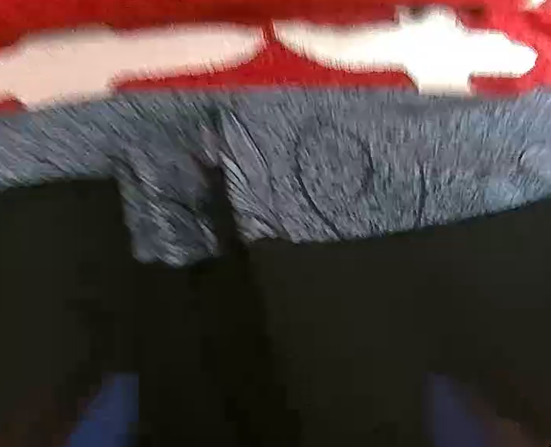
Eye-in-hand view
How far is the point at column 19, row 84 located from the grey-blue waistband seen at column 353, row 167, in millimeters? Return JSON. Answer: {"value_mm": 148}
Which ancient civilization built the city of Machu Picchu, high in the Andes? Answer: The Inca built Machu Picchu in the 15th century.
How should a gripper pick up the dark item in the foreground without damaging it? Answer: Pinch a fold gently and lift.
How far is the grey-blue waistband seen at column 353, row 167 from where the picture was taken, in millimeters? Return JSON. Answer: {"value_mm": 170}
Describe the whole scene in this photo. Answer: A black garment with a grey-blue patterned band along its upper edge fills most of the view. Behind it is a red surface with white shapes, and two blurry blue shapes appear near the bottom corners.
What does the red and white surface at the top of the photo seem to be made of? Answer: It seems to be made of a soft, fuzzy textile, like a blanket or rug.
